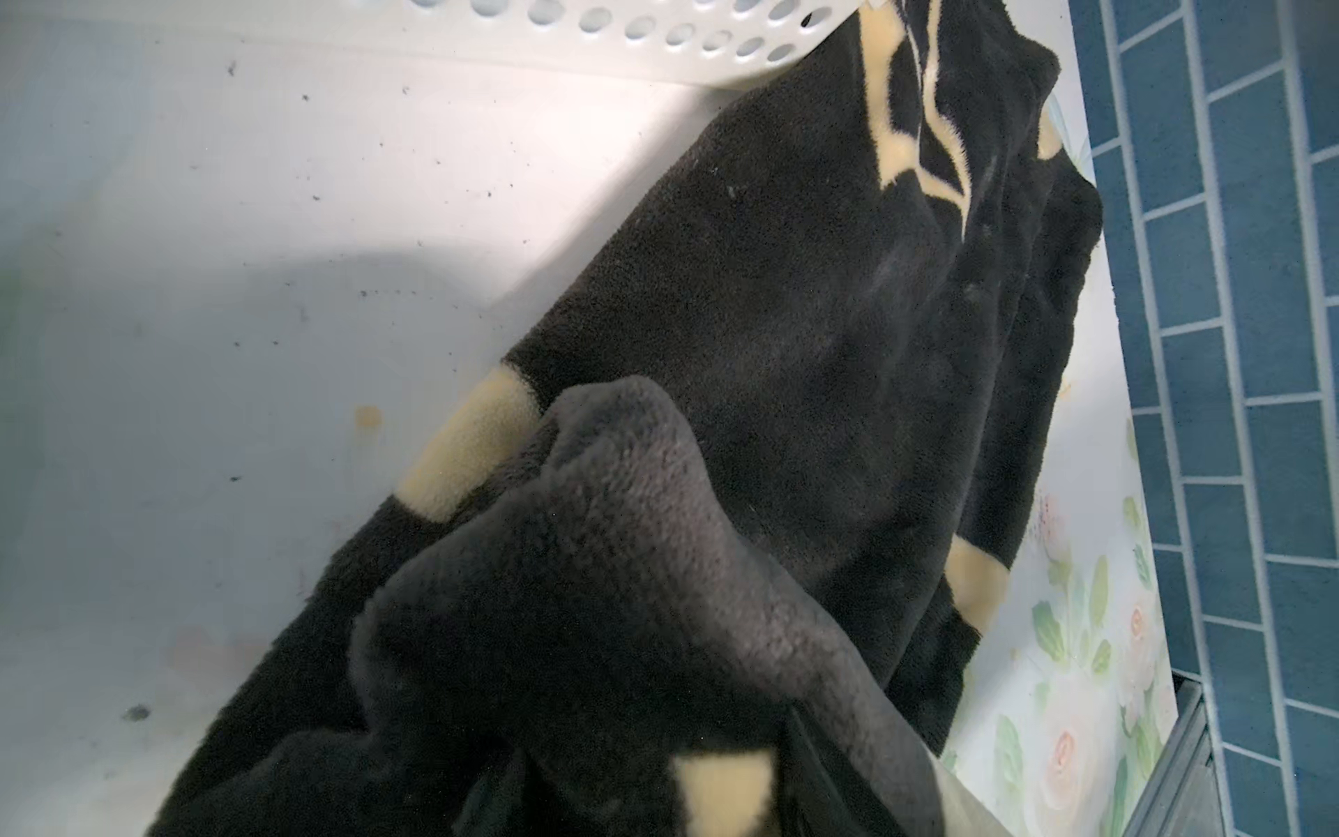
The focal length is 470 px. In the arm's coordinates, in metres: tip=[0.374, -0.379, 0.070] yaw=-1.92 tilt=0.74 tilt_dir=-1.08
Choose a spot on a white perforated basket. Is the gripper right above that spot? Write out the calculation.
White perforated basket: pixel (699, 42)
Spot straight below the gripper: (660, 698)
Error right in the picture ≈ 0.026 m
Error up in the picture ≈ 0.156 m
Picture right, in the arm's axes = (cos(yaw), sin(yaw)) = (cos(-1.92), sin(-1.92)) = (-0.342, -0.940)
Picture up, in the arm's axes = (-sin(yaw), cos(yaw)) = (0.940, -0.342)
Move = error right × picture right + error up × picture up = 0.026 × (-0.342, -0.940) + 0.156 × (0.940, -0.342) = (0.138, -0.078) m
Goal = tip + move = (0.374, -0.379) + (0.138, -0.078) = (0.512, -0.457) m
Length of the move = √(0.138² + (-0.078)²) = 0.159 m
Lined up (within 0.02 m)? 0.159 ≥ 0.02, so no
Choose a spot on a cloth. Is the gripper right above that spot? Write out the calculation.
Cloth: pixel (764, 498)
Spot straight below the gripper: (660, 698)
Error right in the picture ≈ 0.058 m
Error up in the picture ≈ 0.034 m
Picture right, in the arm's axes = (cos(yaw), sin(yaw)) = (cos(-1.92), sin(-1.92)) = (-0.342, -0.940)
Picture up, in the arm's axes = (-sin(yaw), cos(yaw)) = (0.940, -0.342)
Move = error right × picture right + error up × picture up = 0.058 × (-0.342, -0.940) + 0.034 × (0.940, -0.342) = (0.012, -0.066) m
Goal = tip + move = (0.374, -0.379) + (0.012, -0.066) = (0.386, -0.445) m
Length of the move = √(0.012² + (-0.066)²) = 0.067 m
Lined up (within 0.02 m)? 0.067 ≥ 0.02, so no
